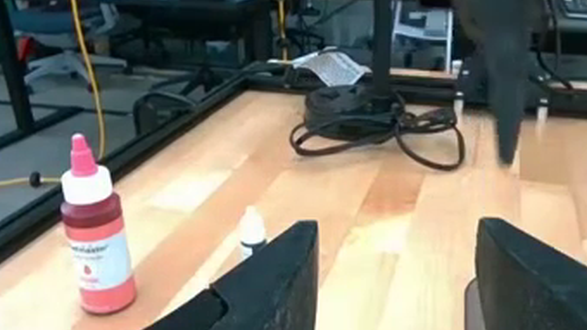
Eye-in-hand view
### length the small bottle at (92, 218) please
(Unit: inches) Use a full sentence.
Measured end to end, the small bottle at (92, 218) is approximately 4.6in.

